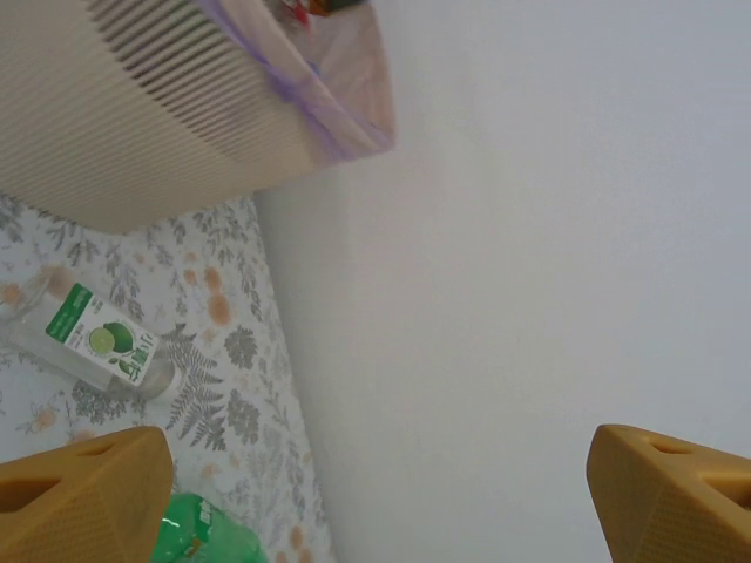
If the wrist turned the camera away from the lime-label bottle at column 100, row 343, would it be turning right or left?
Right.
If the wrist turned the camera toward the green bottle at column 205, row 534, would it be turning right or left?
Left.
If the robot kept only the right half of the image, would the lime-label bottle at column 100, row 343 still be visible?
No.
